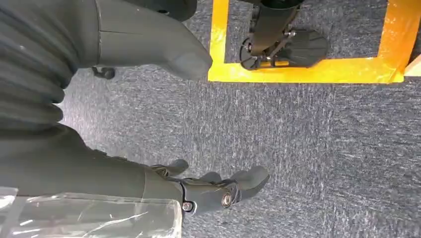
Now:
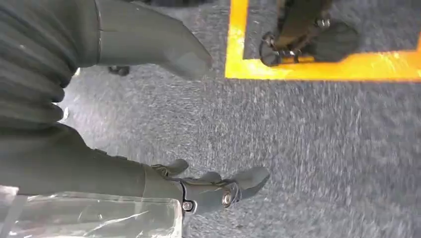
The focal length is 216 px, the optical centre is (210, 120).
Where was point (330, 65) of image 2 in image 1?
[304, 69]
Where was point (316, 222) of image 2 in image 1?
[294, 216]
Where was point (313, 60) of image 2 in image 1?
[288, 65]
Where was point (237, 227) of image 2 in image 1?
[222, 224]
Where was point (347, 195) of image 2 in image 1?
[321, 190]
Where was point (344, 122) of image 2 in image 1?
[317, 122]
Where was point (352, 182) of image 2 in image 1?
[325, 177]
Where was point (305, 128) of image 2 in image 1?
[282, 128]
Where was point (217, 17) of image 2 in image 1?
[199, 22]
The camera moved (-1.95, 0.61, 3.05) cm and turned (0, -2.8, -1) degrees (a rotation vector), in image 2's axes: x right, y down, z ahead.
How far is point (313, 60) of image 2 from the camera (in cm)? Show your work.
Match in image 1: (288, 65)
Lens distortion: small
Corrected for the turn = (288, 65) rotated by (0, 2.8, 1) degrees = (301, 65)
Disparity in x = 301 - 313 = -12 px
Pixels from centre = 301 - 210 = 91 px
Depth = (focal length · move right - pixels from centre · move ahead) / disparity = (216 · (-1.95) - 91 · 3.05) / (-12) = (-421.2 - 277.55) / (-12) = -698.75 / (-12) = 58.2 cm
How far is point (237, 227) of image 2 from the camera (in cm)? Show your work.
Match in image 1: (222, 224)
Lens distortion: small
Corrected for the turn = (222, 224) rotated by (0, 2.8, 1) degrees = (231, 225)
Disparity in x = 231 - 237 = -6 px, too small to triangulate
Estimated depth ≈ 75.4 cm
